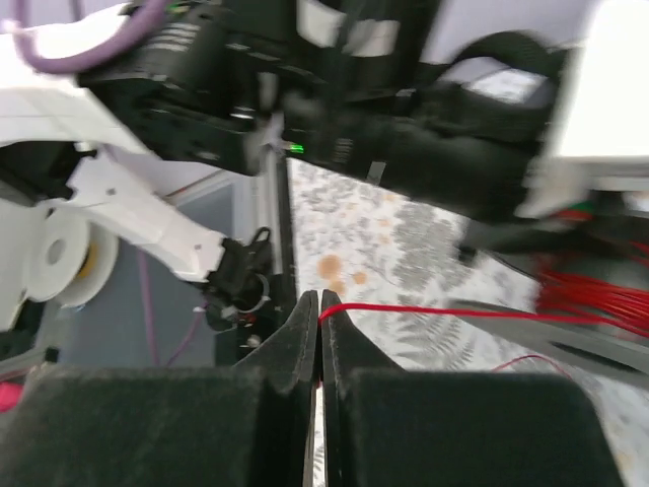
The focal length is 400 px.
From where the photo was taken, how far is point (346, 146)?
6.97 inches

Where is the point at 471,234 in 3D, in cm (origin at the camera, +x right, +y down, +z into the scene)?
(7.7, -0.7, 21.0)

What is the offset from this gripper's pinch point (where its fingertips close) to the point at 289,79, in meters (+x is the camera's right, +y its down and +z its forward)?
(-0.013, -0.087, 0.011)

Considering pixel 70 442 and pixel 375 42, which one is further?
pixel 375 42

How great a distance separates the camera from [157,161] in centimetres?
79.2

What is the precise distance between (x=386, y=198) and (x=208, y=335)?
36.1cm

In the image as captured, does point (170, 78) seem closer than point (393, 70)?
No

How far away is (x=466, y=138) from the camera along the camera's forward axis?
170mm

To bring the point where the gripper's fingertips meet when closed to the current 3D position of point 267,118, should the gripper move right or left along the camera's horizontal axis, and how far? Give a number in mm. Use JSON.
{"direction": "left", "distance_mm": 25}

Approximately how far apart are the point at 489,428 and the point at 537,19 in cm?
78.9

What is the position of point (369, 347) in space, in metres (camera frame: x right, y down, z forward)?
(0.010, 0.023, 0.091)

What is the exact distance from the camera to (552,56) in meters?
0.165

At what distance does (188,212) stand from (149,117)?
670mm

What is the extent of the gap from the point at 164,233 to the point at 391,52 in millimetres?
388

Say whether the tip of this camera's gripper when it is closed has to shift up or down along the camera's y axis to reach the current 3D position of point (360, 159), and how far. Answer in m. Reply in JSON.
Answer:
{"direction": "up", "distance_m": 0.059}

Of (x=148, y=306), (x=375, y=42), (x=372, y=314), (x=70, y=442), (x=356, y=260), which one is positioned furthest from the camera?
(x=148, y=306)

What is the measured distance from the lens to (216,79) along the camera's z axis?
0.173 meters

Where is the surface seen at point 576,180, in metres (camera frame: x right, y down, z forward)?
(0.081, -0.022, 0.127)

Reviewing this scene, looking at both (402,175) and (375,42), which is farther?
(402,175)

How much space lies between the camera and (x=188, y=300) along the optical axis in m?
0.696

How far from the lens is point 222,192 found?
80.3 cm

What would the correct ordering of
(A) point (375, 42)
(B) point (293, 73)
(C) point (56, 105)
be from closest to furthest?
(A) point (375, 42), (B) point (293, 73), (C) point (56, 105)

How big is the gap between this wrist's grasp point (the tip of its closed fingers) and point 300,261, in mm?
488

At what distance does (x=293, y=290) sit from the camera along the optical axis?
0.620m

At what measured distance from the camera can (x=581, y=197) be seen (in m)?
0.135

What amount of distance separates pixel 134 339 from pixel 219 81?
0.655 metres

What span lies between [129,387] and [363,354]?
2.33 inches
